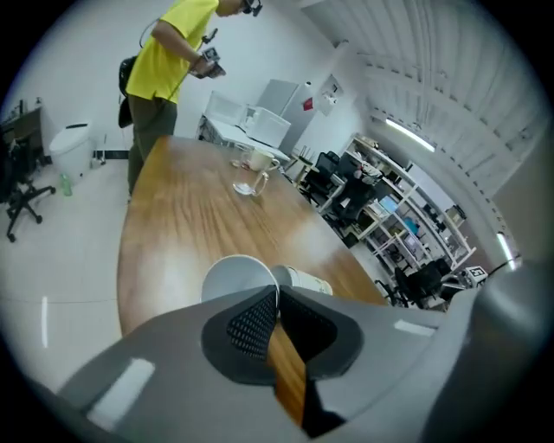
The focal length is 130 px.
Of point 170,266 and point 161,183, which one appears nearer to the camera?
point 170,266

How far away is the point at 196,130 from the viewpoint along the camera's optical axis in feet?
4.34

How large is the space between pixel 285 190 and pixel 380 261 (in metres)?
3.24

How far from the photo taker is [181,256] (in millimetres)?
166

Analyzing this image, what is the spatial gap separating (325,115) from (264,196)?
244.7 cm

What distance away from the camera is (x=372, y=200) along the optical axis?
7.674 feet

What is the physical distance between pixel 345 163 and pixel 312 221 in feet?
10.95

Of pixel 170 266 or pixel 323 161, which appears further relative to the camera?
pixel 323 161

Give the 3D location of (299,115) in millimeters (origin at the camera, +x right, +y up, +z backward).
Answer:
(287, 1258, -1291)

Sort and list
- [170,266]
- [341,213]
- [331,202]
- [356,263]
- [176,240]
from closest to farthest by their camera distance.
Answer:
[170,266], [176,240], [356,263], [341,213], [331,202]

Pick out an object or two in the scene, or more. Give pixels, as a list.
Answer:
- white paper cup (235, 275)

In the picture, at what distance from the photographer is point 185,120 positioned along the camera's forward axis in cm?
114.5

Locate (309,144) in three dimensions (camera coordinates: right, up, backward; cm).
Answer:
(64.2, 145.3, -224.5)

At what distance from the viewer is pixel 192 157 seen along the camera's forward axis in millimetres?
378

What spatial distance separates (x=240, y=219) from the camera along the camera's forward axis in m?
0.29

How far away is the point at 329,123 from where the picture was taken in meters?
2.04

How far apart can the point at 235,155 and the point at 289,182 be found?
0.30 m

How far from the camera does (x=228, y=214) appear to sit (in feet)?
0.92
